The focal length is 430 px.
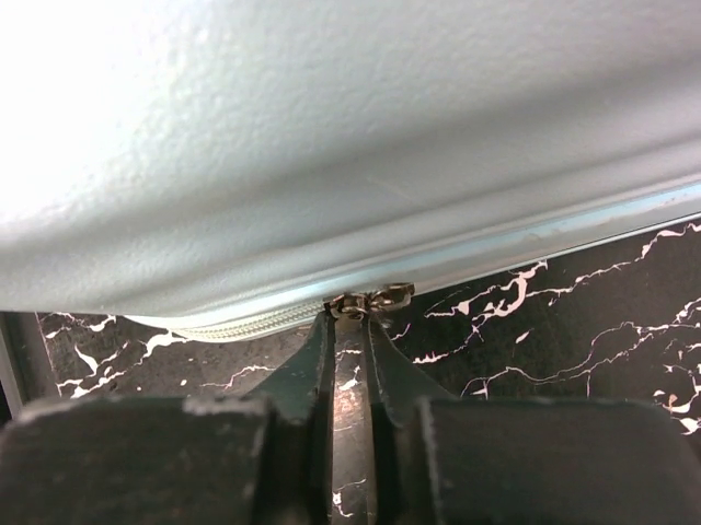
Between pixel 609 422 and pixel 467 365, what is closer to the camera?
pixel 609 422

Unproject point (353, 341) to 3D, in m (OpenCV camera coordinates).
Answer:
(-0.001, 0.047, 0.268)

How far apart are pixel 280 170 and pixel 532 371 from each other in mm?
238

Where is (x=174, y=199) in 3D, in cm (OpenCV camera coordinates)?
(-3.1, -1.2, 7.3)

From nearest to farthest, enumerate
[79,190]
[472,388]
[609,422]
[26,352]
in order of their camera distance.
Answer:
1. [609,422]
2. [79,190]
3. [472,388]
4. [26,352]

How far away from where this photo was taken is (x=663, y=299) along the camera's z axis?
25.9 cm

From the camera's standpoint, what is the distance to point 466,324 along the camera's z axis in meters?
0.27

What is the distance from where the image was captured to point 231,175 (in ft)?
0.23

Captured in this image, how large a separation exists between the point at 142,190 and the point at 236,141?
0.060 feet

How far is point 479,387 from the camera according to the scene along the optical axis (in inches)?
10.32

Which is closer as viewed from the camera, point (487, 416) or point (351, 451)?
point (487, 416)

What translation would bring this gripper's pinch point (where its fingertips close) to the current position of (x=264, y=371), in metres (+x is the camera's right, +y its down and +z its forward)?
(-0.055, 0.047, 0.122)

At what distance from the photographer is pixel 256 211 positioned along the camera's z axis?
84 mm

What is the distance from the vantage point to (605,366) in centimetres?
25.8

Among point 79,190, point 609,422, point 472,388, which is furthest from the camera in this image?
point 472,388

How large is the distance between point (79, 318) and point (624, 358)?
0.35 meters

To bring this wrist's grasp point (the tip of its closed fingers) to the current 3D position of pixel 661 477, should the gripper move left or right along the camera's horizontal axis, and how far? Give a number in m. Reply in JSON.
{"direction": "right", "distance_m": 0.023}

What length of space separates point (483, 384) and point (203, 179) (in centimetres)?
23.4

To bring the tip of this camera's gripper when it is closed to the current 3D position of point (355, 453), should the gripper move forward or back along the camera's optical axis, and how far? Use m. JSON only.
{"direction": "forward", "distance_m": 0.113}

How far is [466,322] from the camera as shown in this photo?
10.49 inches

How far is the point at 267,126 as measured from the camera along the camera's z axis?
64 mm

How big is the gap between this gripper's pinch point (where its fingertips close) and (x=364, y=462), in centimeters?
15.0

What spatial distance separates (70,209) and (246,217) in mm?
30

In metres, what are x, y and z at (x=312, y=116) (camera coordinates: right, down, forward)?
(-0.006, -0.023, 0.064)

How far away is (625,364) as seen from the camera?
0.843 feet

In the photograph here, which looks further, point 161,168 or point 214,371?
point 214,371

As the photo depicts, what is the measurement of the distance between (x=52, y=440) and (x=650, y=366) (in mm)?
304
